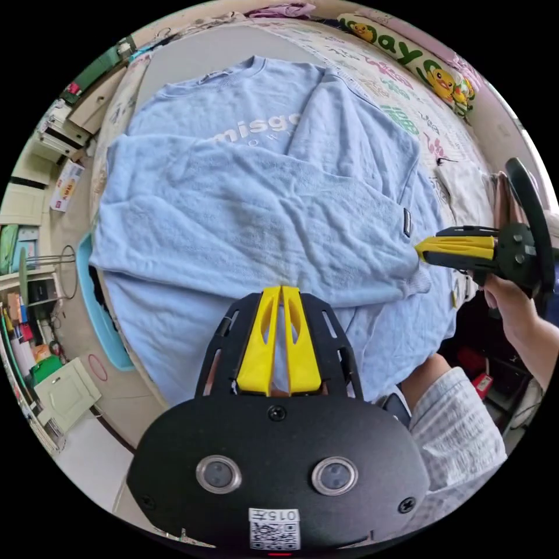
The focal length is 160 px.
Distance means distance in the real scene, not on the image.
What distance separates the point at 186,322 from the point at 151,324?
59 mm

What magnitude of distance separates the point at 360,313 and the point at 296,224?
141 mm

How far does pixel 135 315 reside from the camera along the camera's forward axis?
6.61 inches

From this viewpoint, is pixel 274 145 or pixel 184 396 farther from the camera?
pixel 184 396

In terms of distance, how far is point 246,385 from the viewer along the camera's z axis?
0.198 ft

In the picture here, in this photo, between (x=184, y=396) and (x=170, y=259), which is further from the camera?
(x=184, y=396)

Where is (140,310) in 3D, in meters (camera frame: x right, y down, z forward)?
(-0.187, 0.035, 0.168)

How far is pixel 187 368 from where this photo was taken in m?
0.176

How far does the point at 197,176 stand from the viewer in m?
0.146

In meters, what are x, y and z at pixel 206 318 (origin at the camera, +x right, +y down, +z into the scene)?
(-0.084, 0.039, 0.171)

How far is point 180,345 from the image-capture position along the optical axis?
174 mm

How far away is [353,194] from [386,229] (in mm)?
65

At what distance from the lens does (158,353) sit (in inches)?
7.01

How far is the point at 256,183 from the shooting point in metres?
0.153

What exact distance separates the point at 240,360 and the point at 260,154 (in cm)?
19.5

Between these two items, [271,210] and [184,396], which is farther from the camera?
[184,396]

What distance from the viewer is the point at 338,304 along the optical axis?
0.567ft

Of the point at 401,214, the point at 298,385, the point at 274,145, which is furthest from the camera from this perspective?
the point at 401,214

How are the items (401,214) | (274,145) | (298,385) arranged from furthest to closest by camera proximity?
(401,214) > (274,145) > (298,385)

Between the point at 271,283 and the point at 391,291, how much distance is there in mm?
172

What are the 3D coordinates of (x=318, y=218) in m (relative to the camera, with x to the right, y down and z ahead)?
(0.040, -0.070, 0.163)

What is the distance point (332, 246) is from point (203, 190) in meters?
0.157

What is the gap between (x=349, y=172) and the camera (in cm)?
15.4
